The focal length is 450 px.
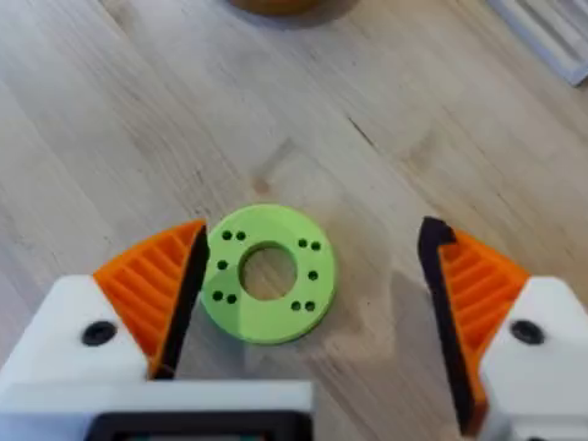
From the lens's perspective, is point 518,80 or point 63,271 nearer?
point 63,271

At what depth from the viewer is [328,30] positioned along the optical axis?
35.4 cm

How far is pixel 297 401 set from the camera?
0.11 m

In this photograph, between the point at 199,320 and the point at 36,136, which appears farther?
the point at 36,136

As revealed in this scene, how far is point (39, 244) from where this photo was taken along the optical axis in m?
0.30

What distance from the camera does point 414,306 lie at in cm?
30.2

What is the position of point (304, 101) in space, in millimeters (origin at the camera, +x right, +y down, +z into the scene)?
(8, -90, 337)

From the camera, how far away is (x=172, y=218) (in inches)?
12.12

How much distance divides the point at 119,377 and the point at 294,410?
0.06m

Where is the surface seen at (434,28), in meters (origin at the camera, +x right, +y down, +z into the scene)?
(0.115, -0.157, 0.361)

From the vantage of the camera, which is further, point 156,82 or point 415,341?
point 156,82

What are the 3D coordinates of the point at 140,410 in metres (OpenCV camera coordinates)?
(-0.039, 0.048, 0.116)

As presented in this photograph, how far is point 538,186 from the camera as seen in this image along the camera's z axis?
1.083ft

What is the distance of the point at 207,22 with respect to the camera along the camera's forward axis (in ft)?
1.15

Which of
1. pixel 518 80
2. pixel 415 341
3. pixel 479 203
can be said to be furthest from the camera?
pixel 518 80

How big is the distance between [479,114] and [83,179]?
0.968ft

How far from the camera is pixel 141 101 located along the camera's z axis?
329 millimetres

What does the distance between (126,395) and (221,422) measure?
2.7 centimetres

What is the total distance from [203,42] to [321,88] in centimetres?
9.8

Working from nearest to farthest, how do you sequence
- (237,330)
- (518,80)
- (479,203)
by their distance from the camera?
1. (237,330)
2. (479,203)
3. (518,80)

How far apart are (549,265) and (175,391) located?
0.954 ft

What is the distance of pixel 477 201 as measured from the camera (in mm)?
324

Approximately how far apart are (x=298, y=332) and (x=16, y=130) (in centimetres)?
24.1
